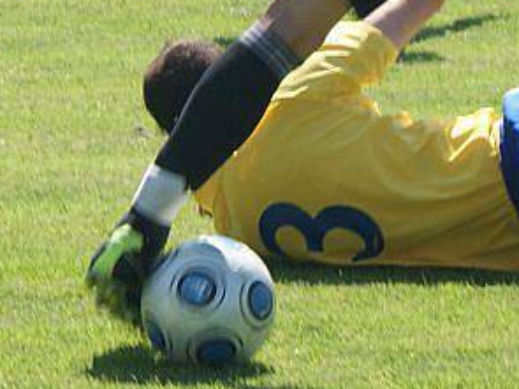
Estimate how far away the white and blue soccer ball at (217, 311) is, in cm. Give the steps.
Edges: (141, 302), (276, 302)
True size ~ 26.6 cm
Size in pixels = 276 - 141 = 135 px
Focal length ~ 4640 px
Distance from the camera = focal length * true size / size in pixels = 4640 * 26.6 / 135 = 914.3 cm
